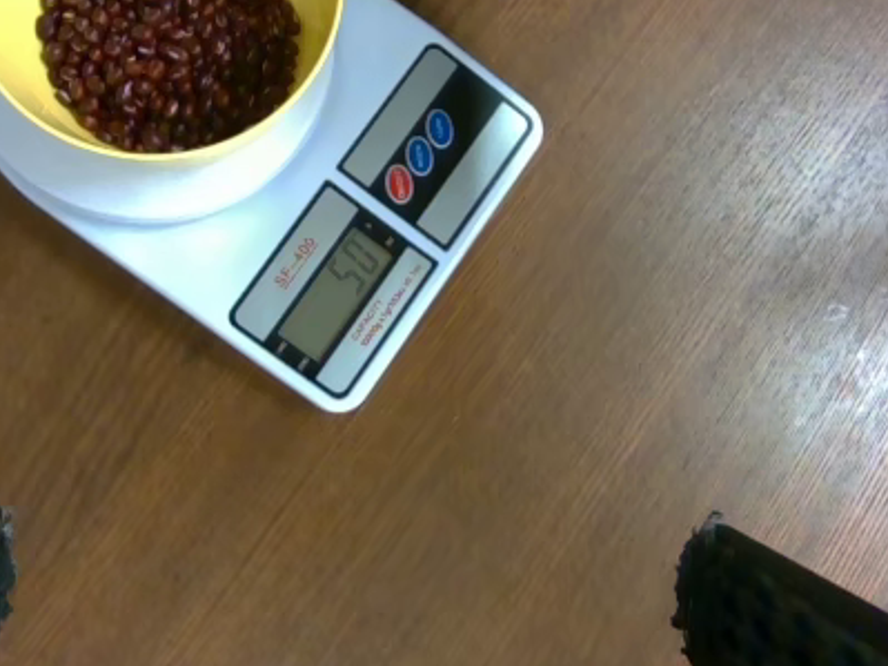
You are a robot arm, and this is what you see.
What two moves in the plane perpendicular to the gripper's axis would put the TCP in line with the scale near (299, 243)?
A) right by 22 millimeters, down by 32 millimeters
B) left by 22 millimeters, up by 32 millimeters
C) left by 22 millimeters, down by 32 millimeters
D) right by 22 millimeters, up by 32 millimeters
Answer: C) left by 22 millimeters, down by 32 millimeters
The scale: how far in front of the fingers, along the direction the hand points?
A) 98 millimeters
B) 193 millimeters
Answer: B) 193 millimeters
